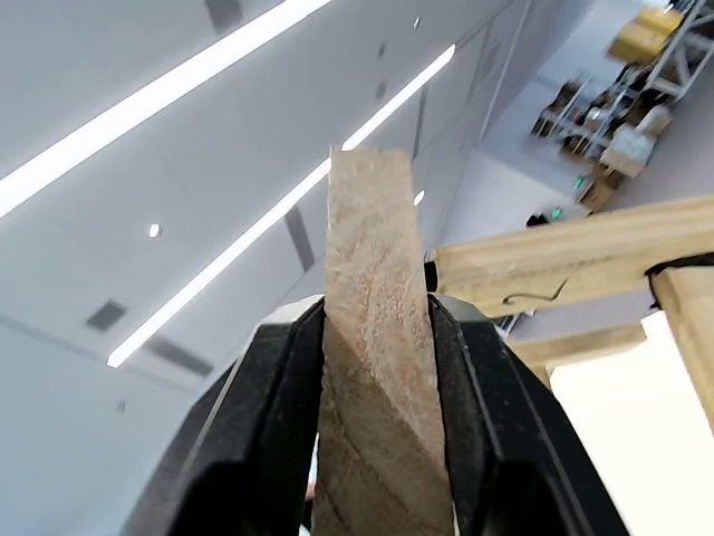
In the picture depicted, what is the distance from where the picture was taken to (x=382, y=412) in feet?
0.265

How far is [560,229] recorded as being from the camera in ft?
0.544

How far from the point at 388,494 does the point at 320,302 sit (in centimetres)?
5.0

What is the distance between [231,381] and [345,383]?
0.098 feet

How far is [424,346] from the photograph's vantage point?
0.089 m

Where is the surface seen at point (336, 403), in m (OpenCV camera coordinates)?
(-0.008, 0.029, 0.082)

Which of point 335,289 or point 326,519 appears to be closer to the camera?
point 326,519

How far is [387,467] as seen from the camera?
0.248 feet

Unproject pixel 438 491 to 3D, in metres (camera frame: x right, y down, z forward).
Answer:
(0.015, 0.045, 0.073)

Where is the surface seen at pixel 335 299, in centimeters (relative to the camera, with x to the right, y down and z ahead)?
(-1.0, 0.4, 9.6)

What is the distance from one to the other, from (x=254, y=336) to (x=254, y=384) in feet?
0.046

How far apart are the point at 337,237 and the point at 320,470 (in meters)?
0.065

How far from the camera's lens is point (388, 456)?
77mm

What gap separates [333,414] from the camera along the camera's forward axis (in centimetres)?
8.1

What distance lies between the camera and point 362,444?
78 mm

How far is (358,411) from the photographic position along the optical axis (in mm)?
81

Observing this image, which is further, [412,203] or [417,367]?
[412,203]

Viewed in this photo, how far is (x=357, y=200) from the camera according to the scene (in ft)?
0.383

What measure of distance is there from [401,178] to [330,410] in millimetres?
83
